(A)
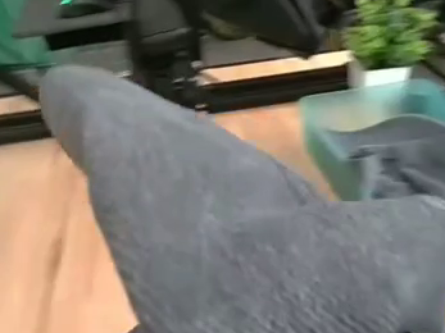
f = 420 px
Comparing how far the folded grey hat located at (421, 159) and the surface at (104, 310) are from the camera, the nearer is the surface at (104, 310).
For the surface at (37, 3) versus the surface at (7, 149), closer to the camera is the surface at (7, 149).
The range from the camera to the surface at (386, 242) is 7.7 cm.
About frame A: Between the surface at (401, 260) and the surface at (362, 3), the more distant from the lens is the surface at (362, 3).
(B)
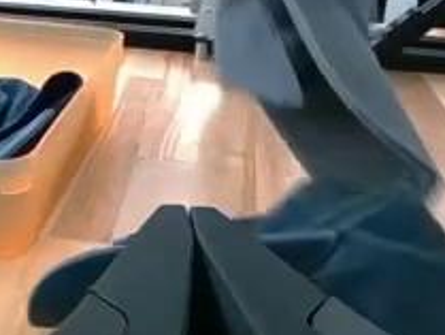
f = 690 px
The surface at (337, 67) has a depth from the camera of 28.7 cm.
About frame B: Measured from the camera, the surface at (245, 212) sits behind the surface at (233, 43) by 14.4 cm.
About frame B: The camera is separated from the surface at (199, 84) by 66.4 cm.
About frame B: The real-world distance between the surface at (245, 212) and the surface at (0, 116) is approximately 20.0 cm.
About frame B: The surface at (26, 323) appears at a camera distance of 34.4 cm.
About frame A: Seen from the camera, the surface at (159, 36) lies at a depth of 60.2 cm.
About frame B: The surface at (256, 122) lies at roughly 59.7 cm from the camera.
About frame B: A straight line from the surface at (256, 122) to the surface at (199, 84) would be 9.4 cm long.
